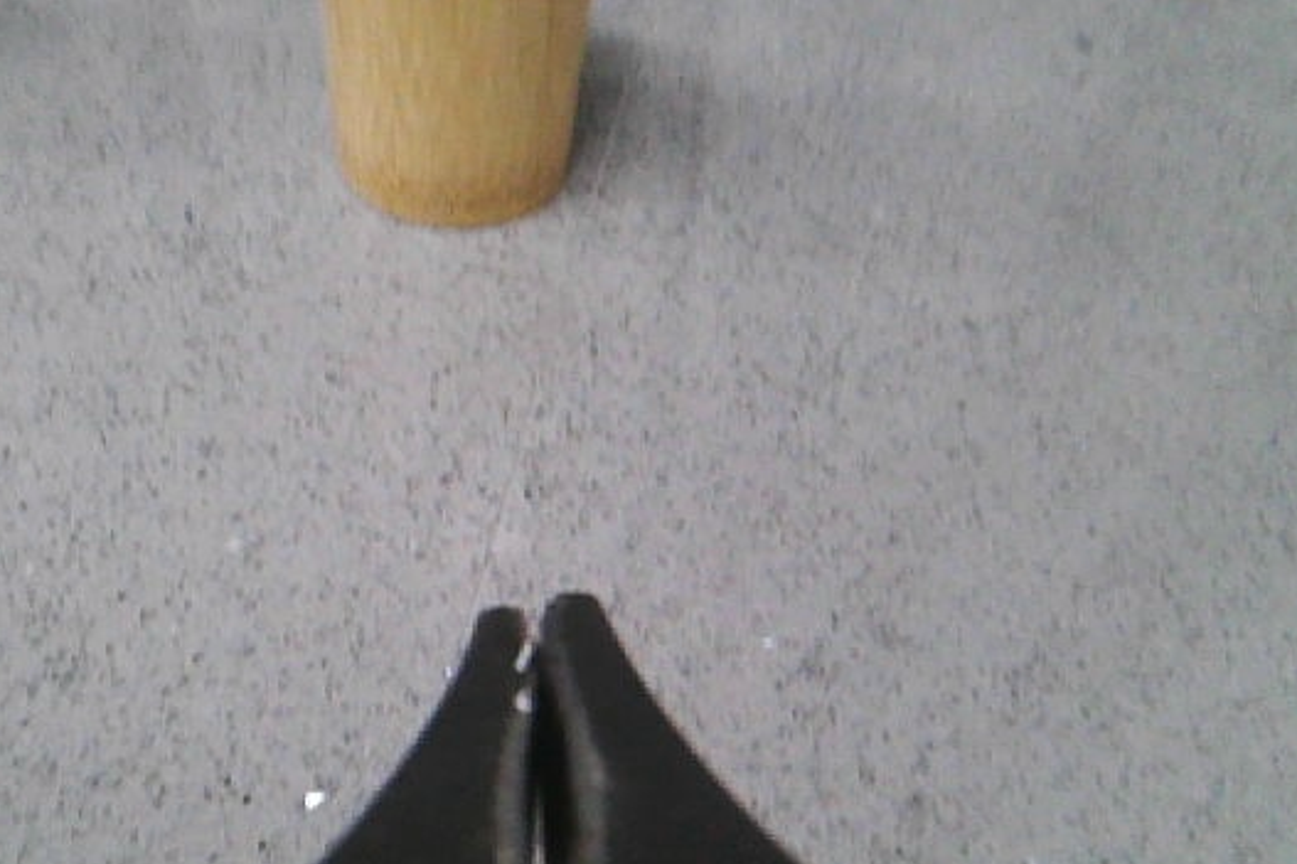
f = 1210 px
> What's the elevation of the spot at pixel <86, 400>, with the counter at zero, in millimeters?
0 mm
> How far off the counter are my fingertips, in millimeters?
153 mm
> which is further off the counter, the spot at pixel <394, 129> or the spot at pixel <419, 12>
the spot at pixel <419, 12>
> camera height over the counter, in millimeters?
261 mm
